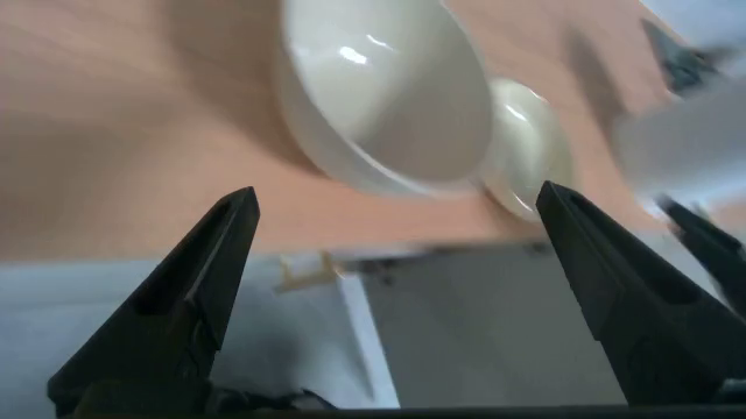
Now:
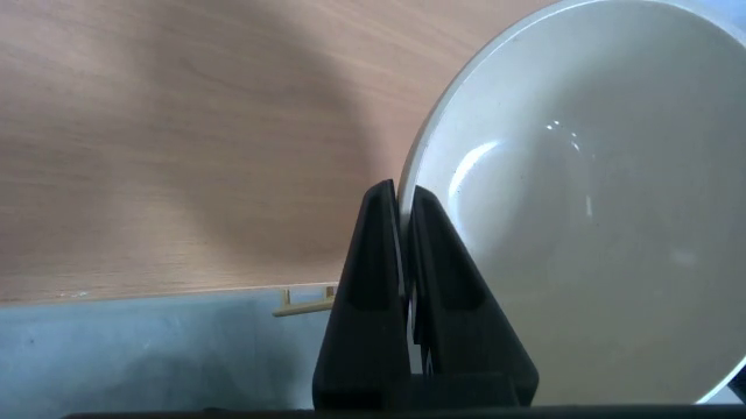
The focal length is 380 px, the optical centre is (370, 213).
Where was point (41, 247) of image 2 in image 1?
[72, 218]
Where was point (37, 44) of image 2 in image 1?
[55, 40]
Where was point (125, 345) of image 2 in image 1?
hidden
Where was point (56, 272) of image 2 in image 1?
[87, 240]
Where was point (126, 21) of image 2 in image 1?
[131, 16]
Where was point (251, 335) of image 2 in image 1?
[252, 322]
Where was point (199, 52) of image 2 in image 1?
[199, 43]
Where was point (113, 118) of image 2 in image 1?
[126, 104]
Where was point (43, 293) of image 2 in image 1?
[77, 258]
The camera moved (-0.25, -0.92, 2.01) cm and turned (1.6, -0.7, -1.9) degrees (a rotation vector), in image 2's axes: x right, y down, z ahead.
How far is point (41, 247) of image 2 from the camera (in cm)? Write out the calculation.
Match in image 1: (72, 218)
Lens distortion: small
Corrected for the turn = (72, 218) rotated by (-1.6, 0.7, 1.9) degrees = (79, 219)
Parallax in x = 79 - 41 = 38 px
Pixels from centre = 79 - 370 = -291 px
Depth = (focal length * move right - pixels from centre * move ahead) / parallax = (380 * (-0.25) - (-291) * 2.01) / 38 = (-95 - (-584.91)) / 38 = 489.91 / 38 = 12.9 cm
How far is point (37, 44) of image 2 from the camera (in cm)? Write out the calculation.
Match in image 1: (55, 40)
Lens distortion: small
Corrected for the turn = (55, 40) rotated by (-1.6, 0.7, 1.9) degrees = (72, 44)
Parallax in x = 72 - 37 = 35 px
Pixels from centre = 72 - 370 = -298 px
Depth = (focal length * move right - pixels from centre * move ahead) / parallax = (380 * (-0.25) - (-298) * 2.01) / 35 = (-95 - (-598.98)) / 35 = 503.98 / 35 = 14.4 cm
